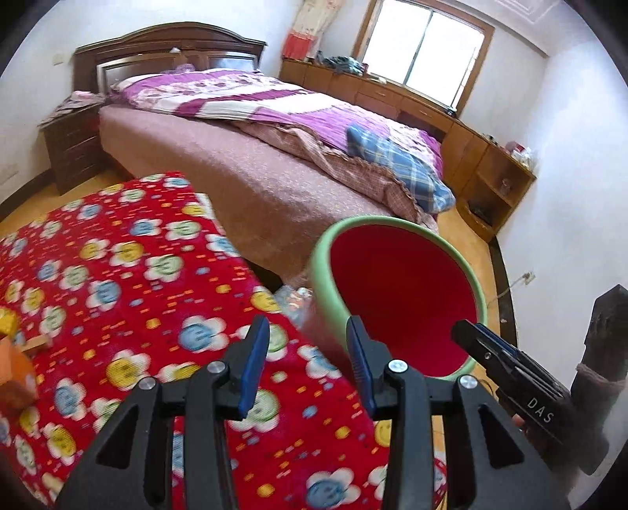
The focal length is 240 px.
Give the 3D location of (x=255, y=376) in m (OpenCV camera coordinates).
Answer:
(-0.022, 0.046, 0.085)

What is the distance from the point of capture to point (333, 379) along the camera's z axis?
0.585ft

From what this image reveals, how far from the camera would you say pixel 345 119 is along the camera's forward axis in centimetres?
111.3

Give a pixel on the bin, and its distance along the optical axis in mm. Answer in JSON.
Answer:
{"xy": [325, 283], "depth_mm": 215}

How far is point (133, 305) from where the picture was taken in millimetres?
172

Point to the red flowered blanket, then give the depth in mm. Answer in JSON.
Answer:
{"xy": [130, 283], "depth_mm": 185}

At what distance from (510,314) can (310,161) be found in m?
1.39

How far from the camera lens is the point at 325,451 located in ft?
0.44

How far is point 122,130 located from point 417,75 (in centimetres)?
320.5

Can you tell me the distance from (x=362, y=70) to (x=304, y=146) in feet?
8.90

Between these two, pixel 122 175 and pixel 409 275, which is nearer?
pixel 409 275

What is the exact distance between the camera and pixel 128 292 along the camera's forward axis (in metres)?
0.18

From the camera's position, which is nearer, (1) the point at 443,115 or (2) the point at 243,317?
(2) the point at 243,317

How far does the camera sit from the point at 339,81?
7.566 feet

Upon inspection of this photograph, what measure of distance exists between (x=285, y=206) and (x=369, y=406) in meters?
0.55

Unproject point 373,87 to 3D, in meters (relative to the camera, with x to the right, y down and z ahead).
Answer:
(0.720, -1.973, 2.188)

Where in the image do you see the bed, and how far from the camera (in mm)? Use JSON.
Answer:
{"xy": [251, 172], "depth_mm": 611}

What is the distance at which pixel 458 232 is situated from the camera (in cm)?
173.2

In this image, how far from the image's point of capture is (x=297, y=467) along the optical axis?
12.2 cm

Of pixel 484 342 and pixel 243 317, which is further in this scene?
pixel 243 317
